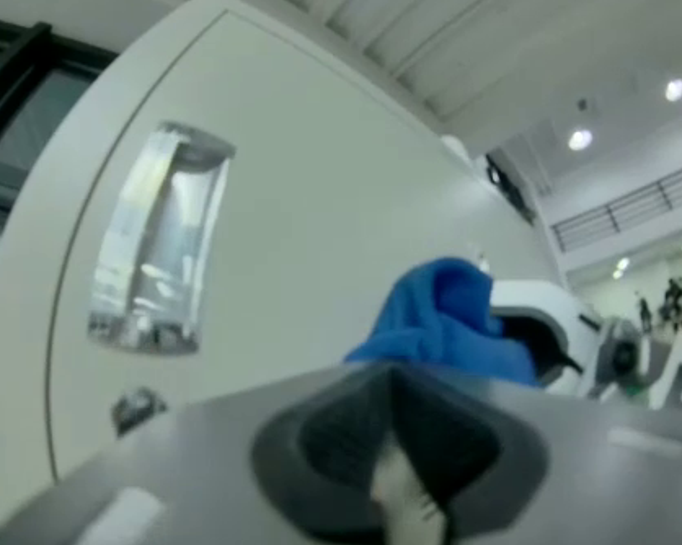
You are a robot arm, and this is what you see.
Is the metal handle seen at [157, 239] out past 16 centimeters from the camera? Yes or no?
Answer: No
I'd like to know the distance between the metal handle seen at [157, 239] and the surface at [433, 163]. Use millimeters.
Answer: Approx. 277 millimeters
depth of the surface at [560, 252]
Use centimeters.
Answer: Approx. 433.5 centimeters
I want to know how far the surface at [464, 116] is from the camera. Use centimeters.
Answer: Approx. 121.5 centimeters
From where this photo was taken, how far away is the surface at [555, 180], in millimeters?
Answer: Approx. 4073 millimeters
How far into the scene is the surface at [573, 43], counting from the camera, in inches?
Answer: Approx. 22.4 inches
